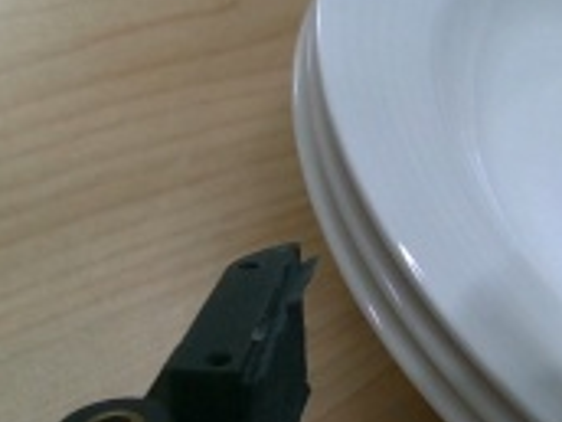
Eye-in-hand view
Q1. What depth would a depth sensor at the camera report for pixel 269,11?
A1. 22.4 cm

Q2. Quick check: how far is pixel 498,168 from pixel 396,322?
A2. 7.1 cm

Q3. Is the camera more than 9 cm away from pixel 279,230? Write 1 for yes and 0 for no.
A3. 1

